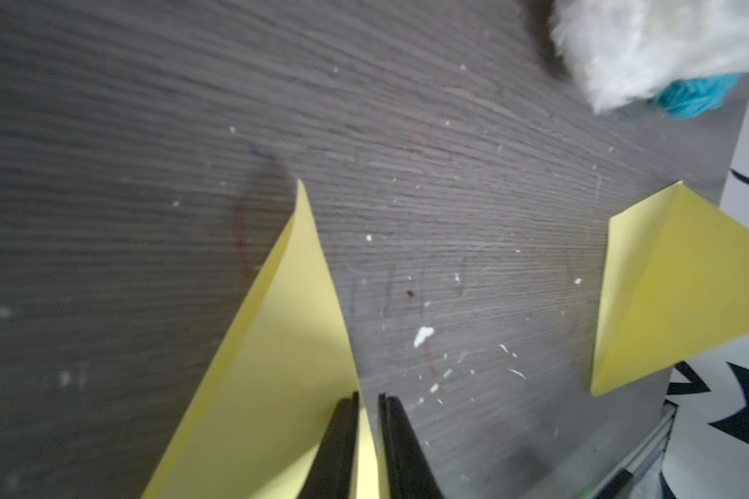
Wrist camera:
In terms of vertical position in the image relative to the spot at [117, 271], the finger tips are further down.
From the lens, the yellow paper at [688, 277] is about 0.219 metres away.
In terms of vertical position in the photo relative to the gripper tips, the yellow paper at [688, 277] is further up.
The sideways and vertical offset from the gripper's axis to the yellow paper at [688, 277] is 0.247 metres right and 0.026 metres down.
